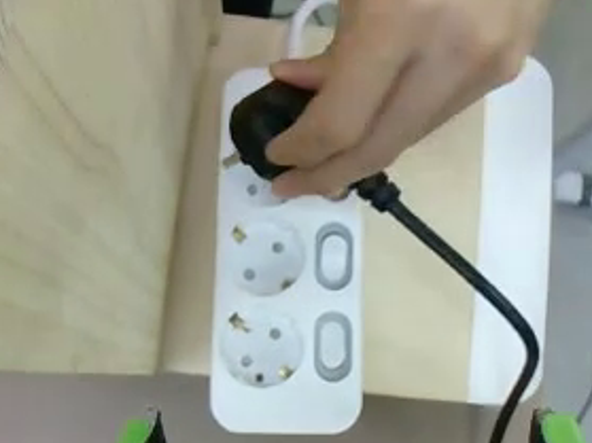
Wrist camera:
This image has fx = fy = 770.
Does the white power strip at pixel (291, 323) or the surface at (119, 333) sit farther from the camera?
white power strip at pixel (291, 323)
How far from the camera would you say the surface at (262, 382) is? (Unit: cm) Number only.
34
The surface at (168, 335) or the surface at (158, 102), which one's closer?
surface at (158, 102)
